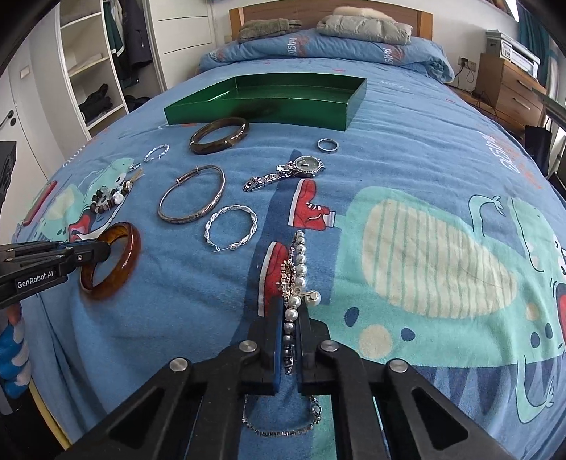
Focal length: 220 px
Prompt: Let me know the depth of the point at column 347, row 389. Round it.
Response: 2 inches

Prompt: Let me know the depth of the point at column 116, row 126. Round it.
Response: 21 inches

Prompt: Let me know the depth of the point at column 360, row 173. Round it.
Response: 7 inches

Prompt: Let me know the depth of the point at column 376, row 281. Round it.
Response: 5 inches

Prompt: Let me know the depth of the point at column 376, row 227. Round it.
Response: 6 inches

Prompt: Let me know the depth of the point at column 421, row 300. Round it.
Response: 4 inches

